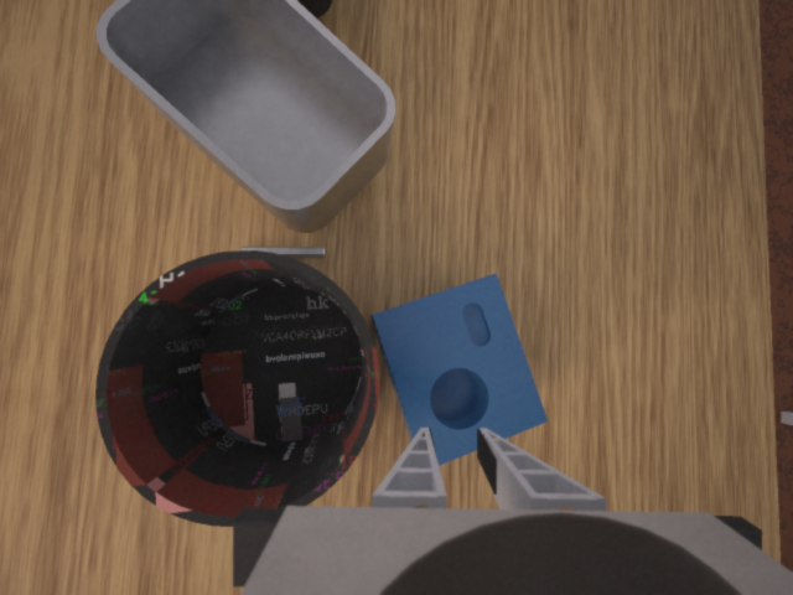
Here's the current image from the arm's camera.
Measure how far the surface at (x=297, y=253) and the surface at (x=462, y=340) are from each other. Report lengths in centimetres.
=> ~11.4 cm.
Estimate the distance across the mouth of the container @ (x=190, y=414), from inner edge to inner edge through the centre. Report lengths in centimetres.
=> ~10.3 cm.
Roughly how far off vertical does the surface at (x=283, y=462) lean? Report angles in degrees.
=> ~3°.
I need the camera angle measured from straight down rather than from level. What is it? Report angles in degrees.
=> ~8°.
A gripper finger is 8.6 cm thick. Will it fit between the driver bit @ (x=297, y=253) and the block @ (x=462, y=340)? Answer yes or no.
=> No.
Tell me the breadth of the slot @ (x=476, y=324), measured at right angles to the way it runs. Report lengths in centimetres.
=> ~1.2 cm.
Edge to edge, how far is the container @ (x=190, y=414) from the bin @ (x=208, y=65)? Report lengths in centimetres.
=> ~2.9 cm.
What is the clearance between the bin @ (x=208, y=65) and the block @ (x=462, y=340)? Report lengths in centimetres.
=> ~6.5 cm.
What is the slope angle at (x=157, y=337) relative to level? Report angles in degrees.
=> ~88°.
